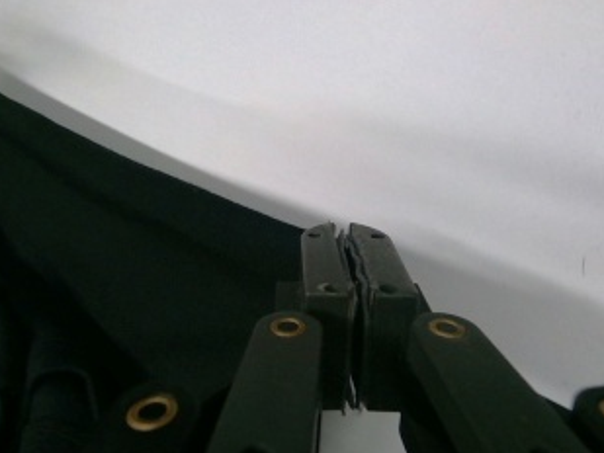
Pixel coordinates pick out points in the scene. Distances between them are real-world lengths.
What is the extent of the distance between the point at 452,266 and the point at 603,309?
4.9cm

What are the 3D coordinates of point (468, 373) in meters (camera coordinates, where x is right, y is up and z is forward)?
(0.024, -0.021, 0.061)

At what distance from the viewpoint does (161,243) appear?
8.35 inches

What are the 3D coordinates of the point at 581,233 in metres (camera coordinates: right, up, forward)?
(0.100, -0.002, 0.152)

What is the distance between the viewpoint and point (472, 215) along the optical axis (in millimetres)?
168

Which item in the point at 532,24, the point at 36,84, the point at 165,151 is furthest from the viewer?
the point at 36,84

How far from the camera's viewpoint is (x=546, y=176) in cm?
16.5

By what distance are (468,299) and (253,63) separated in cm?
17.7

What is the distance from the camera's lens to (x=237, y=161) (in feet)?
0.71

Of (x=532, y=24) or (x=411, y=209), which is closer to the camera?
(x=411, y=209)

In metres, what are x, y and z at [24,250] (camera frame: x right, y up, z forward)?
(-0.156, -0.014, 0.236)

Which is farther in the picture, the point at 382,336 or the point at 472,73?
the point at 472,73

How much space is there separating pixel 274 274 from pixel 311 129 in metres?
0.07

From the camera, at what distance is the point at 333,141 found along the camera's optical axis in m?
0.20

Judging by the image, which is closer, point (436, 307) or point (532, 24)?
point (436, 307)

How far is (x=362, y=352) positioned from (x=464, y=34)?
0.19 metres

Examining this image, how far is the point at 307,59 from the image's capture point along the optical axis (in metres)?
0.23

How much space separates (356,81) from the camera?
8.51 inches

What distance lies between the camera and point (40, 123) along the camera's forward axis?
25.7 centimetres

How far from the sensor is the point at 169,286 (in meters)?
0.20

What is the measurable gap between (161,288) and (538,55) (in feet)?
0.67

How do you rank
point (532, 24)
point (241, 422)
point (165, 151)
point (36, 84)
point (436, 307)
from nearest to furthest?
point (241, 422)
point (436, 307)
point (532, 24)
point (165, 151)
point (36, 84)

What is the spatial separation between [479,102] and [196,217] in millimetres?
141
